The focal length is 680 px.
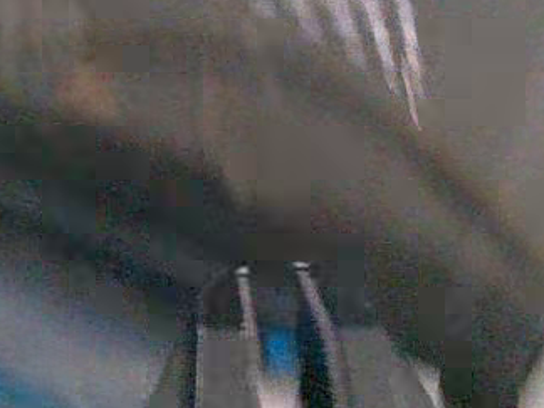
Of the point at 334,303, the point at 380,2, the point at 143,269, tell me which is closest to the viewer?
the point at 334,303

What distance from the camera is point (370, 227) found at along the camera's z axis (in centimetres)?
23.0

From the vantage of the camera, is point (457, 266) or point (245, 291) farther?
point (457, 266)

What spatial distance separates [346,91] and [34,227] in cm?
14.4

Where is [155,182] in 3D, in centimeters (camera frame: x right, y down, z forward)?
(-4.4, -0.8, 25.0)

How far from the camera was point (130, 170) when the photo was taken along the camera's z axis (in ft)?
0.827

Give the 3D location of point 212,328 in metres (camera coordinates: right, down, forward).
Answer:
(-0.008, 0.015, 0.085)

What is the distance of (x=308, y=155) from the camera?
226 millimetres

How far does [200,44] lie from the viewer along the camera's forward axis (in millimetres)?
222

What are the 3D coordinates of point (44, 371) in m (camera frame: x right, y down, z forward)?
(-0.094, 0.070, 0.274)

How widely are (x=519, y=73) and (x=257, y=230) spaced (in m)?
0.100

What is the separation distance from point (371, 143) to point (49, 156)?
0.127 metres

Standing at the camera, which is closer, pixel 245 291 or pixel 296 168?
pixel 245 291

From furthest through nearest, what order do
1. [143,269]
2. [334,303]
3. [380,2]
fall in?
[143,269] > [380,2] > [334,303]

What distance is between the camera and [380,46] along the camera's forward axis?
0.204m

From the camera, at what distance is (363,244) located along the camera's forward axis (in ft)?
0.764

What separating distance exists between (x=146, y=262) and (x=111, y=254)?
16mm

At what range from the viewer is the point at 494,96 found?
19.9 cm

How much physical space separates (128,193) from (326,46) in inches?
3.80

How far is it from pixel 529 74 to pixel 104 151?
0.147 m

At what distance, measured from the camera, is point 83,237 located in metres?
0.273

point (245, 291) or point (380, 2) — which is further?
point (380, 2)

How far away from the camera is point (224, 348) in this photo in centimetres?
8.1
